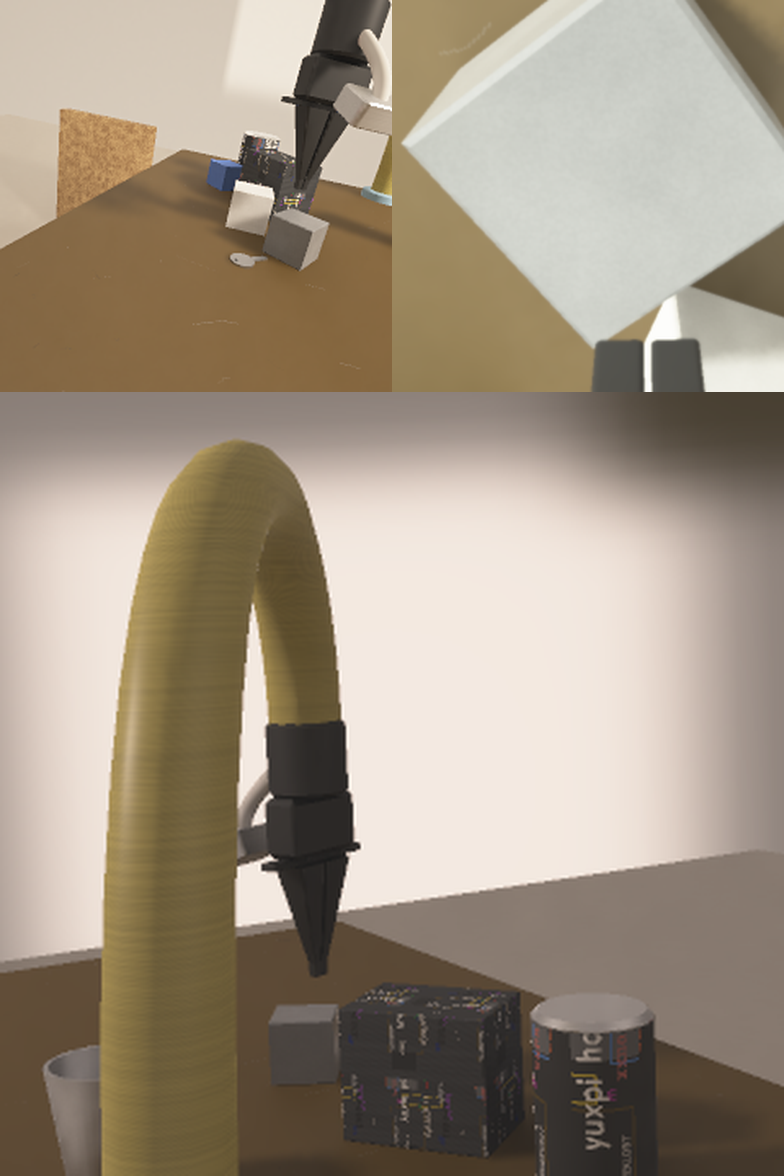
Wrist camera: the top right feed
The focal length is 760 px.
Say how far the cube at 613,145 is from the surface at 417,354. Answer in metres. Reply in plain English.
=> A straight line from the cube at 613,145 to the surface at 417,354 would be 0.104 metres long.
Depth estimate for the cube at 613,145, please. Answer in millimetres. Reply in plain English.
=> The cube at 613,145 has a depth from the camera of 124 millimetres.
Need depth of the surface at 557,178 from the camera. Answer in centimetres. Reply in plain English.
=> The range from the camera to the surface at 557,178 is 12.6 centimetres.
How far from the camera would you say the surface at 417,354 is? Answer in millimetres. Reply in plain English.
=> From the viewpoint of this photo, the surface at 417,354 is 202 millimetres away.
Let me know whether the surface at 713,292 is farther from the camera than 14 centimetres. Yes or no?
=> yes
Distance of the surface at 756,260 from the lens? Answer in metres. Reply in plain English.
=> In camera coordinates, the surface at 756,260 has a depth of 0.188 metres.
